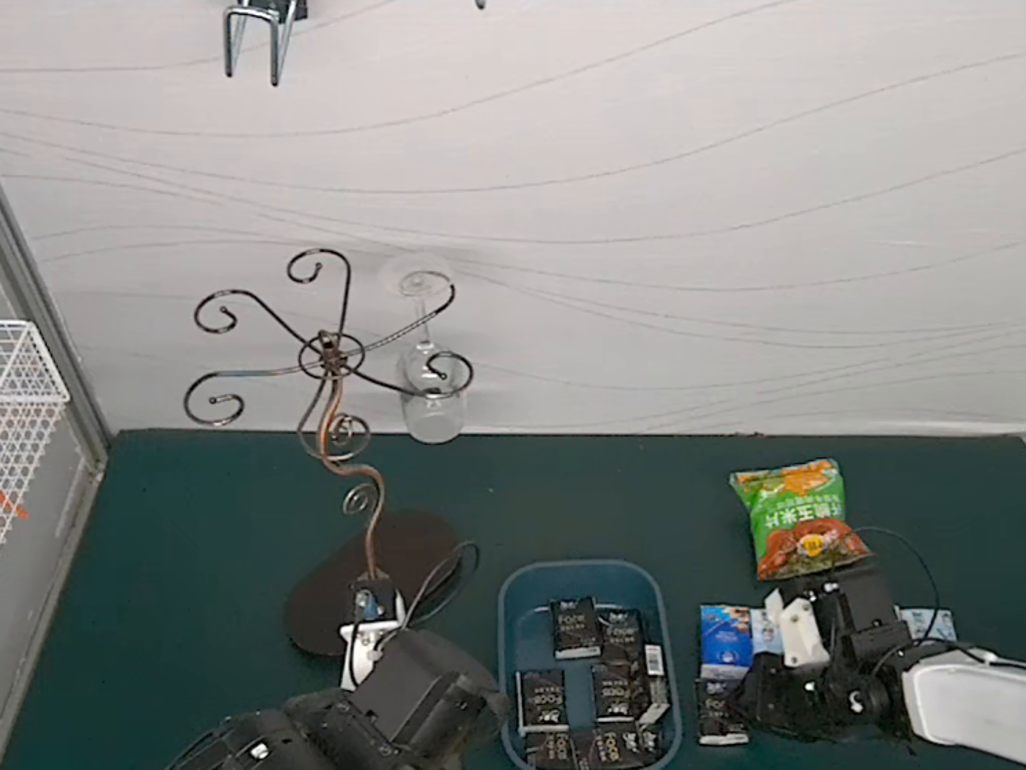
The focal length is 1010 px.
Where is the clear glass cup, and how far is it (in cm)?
(433, 412), 101.4 cm
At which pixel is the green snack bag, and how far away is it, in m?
(798, 515), 1.100 m
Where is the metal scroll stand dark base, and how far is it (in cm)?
(398, 569), 108.9 cm
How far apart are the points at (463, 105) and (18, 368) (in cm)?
46.5
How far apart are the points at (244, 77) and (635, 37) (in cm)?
35.3
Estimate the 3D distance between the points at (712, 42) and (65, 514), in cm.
89.0
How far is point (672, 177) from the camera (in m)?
1.002
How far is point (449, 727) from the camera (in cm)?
56.3
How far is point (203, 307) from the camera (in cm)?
87.9
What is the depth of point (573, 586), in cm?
105.1
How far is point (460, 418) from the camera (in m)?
1.015
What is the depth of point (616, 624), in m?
1.042
